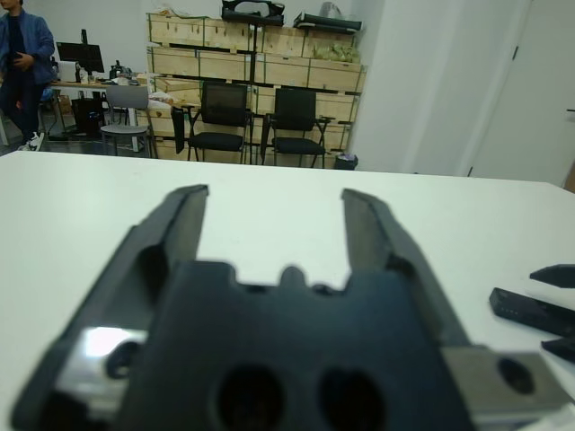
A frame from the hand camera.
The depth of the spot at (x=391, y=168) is 2.78 m.
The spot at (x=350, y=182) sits 0.63 m from the camera.
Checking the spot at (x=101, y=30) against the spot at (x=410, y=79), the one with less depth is the spot at (x=410, y=79).
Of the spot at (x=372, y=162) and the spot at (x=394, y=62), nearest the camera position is the spot at (x=394, y=62).
